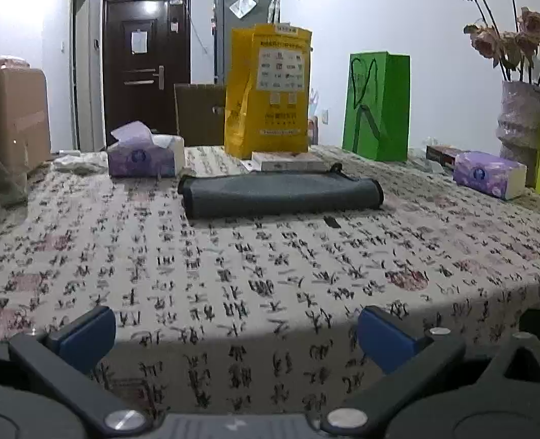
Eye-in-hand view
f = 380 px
Query: What's the camera's distance to the patterned tablecloth at (219, 263)?
Result: 374 millimetres.
Query: If you stretched a string from the patterned tablecloth at (219, 263) straight to the yellow bag at (267, 90), how long would it be?
Result: 518 millimetres.
Query: Which is at less depth: the green bag at (377, 105) or the vase at (519, 120)?
Result: The vase.
Query: How much farther than the grey towel at (280, 195) is the yellow bag at (267, 90) from the camera?
Result: 269 millimetres.
Query: What distance separates the white box at (290, 162) from the camera?
Result: 736 millimetres.
Query: What's the 3D distance the vase at (519, 120) to the grey towel at (280, 195)?
Result: 611 millimetres.
Query: What is the true 3D distance from the white box at (290, 162) to the green bag at (377, 105)?
Result: 299 millimetres.
Query: From where this photo was taken, how far away is the spot at (185, 250)?
Result: 395 millimetres.
